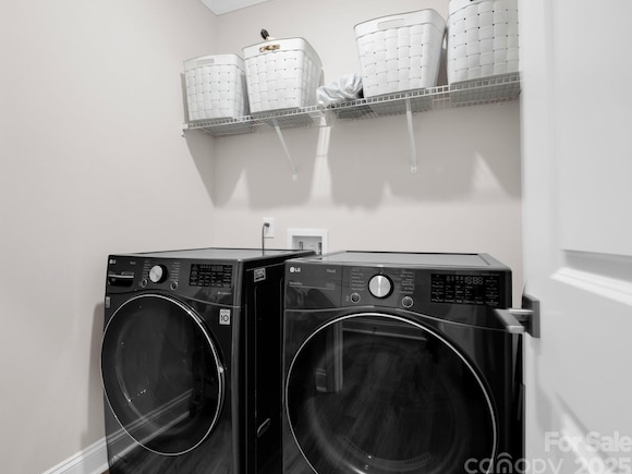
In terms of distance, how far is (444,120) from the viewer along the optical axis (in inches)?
67.6

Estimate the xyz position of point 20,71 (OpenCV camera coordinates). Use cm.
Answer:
(-109, -61, 122)

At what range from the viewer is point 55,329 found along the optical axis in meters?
1.33

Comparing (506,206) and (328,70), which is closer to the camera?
(506,206)

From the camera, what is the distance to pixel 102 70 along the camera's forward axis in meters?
1.51

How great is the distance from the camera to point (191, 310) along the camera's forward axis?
1225 mm

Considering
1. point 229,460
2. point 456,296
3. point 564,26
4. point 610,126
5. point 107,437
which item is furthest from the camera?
point 107,437

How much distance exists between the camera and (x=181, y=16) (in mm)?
1935

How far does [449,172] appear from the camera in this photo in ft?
5.60

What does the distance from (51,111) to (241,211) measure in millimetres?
1066

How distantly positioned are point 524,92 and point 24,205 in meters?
1.61

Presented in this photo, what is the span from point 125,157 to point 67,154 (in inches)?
10.7

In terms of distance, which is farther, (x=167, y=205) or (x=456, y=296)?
(x=167, y=205)

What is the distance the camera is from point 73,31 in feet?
4.56

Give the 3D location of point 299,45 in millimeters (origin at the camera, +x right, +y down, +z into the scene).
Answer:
(-82, -922, 1624)

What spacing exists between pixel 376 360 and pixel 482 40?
1.25 m

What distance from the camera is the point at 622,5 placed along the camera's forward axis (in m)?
0.34

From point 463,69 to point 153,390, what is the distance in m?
1.77

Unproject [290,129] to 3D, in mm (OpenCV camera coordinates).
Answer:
(-154, -643, 2013)

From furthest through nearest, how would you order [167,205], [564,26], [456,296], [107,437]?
[167,205] → [107,437] → [456,296] → [564,26]

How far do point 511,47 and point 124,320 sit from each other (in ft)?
6.08

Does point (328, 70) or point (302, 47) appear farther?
point (328, 70)

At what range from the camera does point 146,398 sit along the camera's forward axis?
4.37 ft
